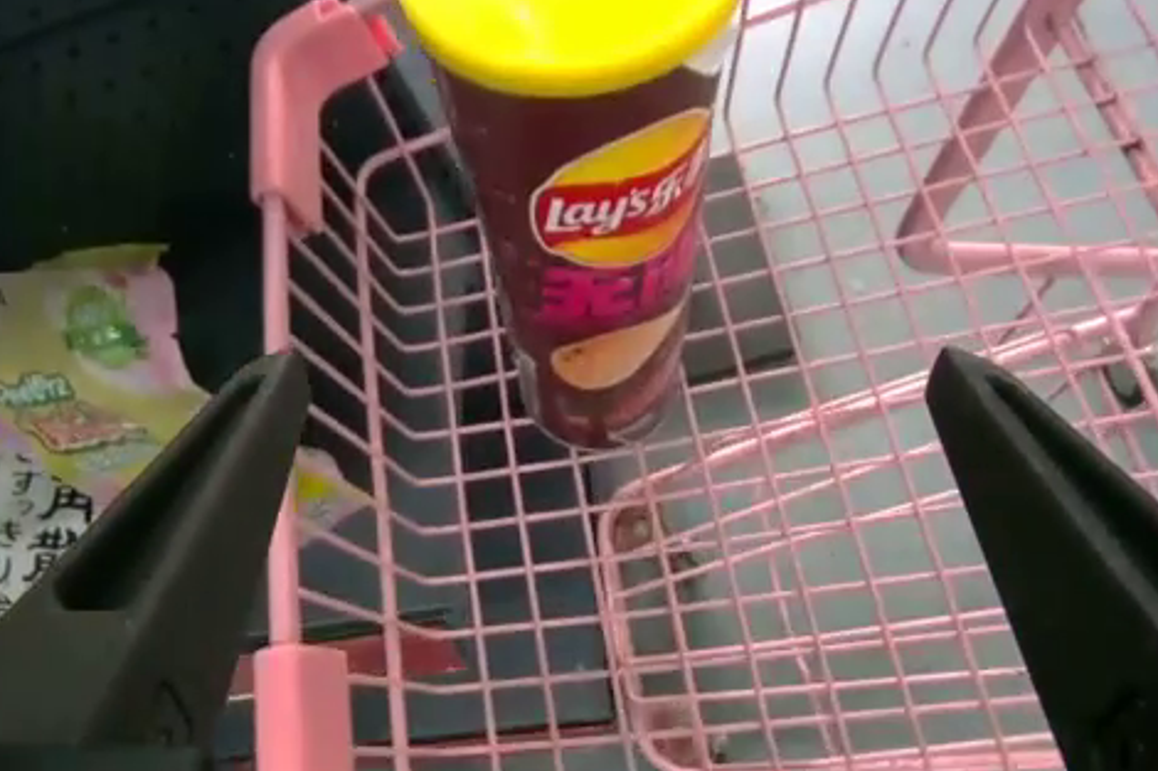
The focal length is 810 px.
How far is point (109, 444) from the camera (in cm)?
38.1
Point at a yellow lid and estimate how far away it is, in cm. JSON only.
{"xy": [540, 25], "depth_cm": 15.0}
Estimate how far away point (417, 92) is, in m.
0.48
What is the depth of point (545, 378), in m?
0.28
